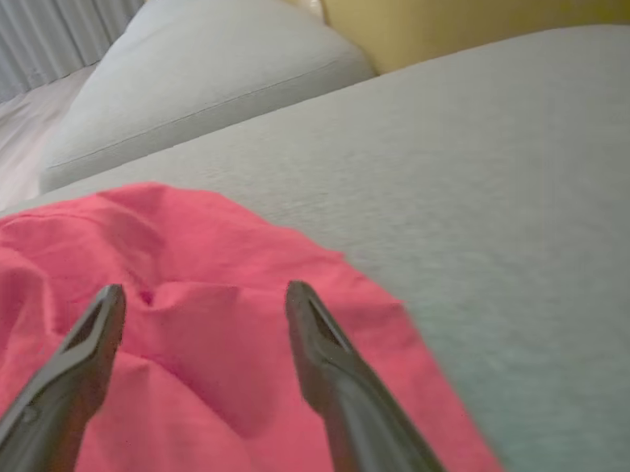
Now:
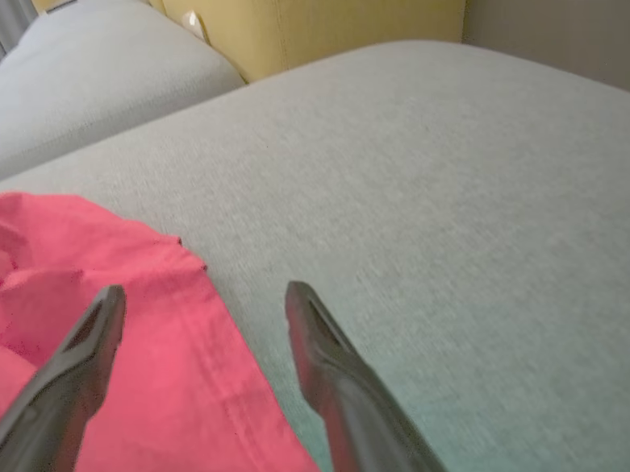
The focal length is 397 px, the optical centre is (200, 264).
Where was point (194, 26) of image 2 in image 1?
[314, 8]
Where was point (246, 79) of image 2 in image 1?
[376, 66]
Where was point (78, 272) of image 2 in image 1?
[235, 290]
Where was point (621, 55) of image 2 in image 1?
out of view
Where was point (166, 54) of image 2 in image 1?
[286, 38]
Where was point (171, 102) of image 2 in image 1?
[290, 90]
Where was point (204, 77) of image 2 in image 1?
[329, 64]
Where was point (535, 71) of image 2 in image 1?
out of view
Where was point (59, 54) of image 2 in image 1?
[170, 39]
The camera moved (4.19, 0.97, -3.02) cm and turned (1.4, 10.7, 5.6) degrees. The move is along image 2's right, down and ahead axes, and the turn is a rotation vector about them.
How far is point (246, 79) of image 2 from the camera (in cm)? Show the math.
In image 1: (376, 66)
Lens distortion: small
With the camera's turn undone = (376, 66) rotated by (-1.4, -10.7, -5.6) degrees = (274, 77)
Parallax in x = 274 - 246 = 28 px
Pixels from centre = 274 - 200 = 74 px
Depth = (focal length · move right - pixels from centre · move ahead) / parallax = (397 · 4.19 - 74 · (-3.02)) / 28 = (1663.43 - (-223.48)) / 28 = 1886.91 / 28 = 67.4 cm
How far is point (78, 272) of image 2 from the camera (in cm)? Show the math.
In image 1: (235, 290)
Lens distortion: small
With the camera's turn undone = (235, 290) rotated by (-1.4, -10.7, -5.6) degrees = (164, 300)
Parallax in x = 164 - 78 = 86 px
Pixels from centre = 164 - 200 = -36 px
Depth = (focal length · move right - pixels from centre · move ahead) / parallax = (397 · 4.19 - (-36) · (-3.02)) / 86 = (1663.43 - 108.72) / 86 = 1554.71 / 86 = 18.1 cm
